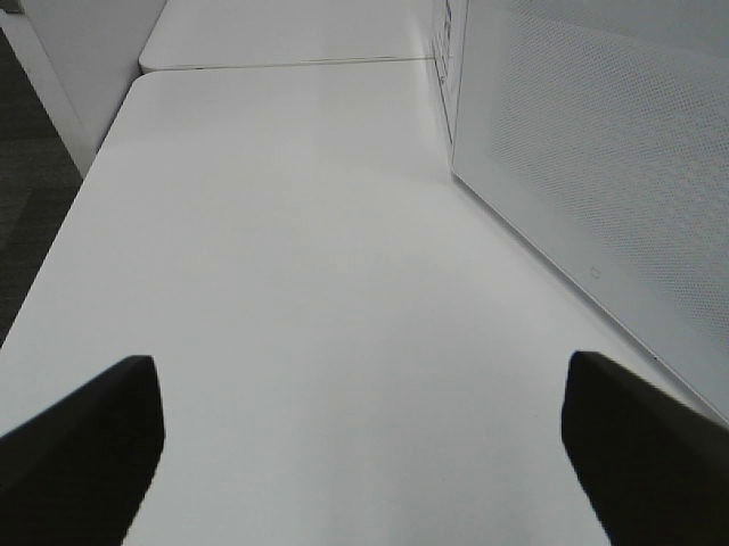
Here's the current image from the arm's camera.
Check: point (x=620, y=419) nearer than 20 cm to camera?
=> Yes.
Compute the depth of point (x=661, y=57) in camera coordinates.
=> 28.9 cm.
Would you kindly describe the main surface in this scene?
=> It is a smooth, plain white surface with nothing resting on it.
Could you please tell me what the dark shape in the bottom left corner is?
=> Probably a gripper finger
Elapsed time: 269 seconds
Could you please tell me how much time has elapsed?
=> The elapsed time is 269 seconds.
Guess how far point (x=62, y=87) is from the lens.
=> 53.6 cm.
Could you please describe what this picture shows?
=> The picture shows a bare white surface with a dotted pale panel along the right side, a dark floor at the far left, and two black gripper fingers at the bottom corners.
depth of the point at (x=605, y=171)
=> 35.3 cm.
